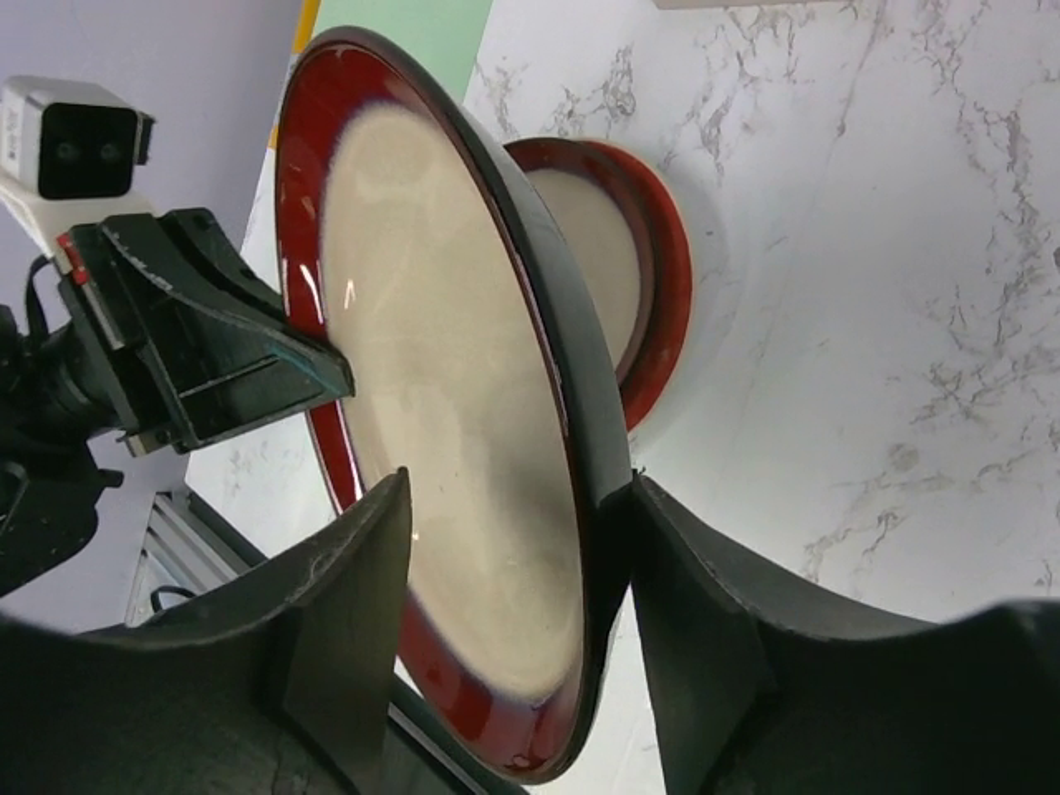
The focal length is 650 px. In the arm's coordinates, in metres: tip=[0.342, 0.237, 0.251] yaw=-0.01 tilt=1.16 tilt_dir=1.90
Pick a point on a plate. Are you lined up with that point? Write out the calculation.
Plate: at (424, 257)
Going straight down, the gripper lands at: (544, 490)
Gap right in the picture ≈ -0.040 m
Gap up in the picture ≈ 0.069 m
Picture right, in the arm's axes = (cos(yaw), sin(yaw)) = (cos(-0.01), sin(-0.01)) = (1.000, -0.010)
Picture up, in the arm's axes = (-sin(yaw), cos(yaw)) = (0.010, 1.000)
Move = gap right × picture right + gap up × picture up = -0.040 × (1.000, -0.010) + 0.069 × (0.010, 1.000) = (-0.039, 0.069) m
New position = tip + move = (0.342, 0.237) + (-0.039, 0.069) = (0.303, 0.306) m
Distance to move = √((-0.039)² + 0.069²) = 0.079 m
Lined up (within 0.02 m)? 0.079 ≥ 0.02, so no
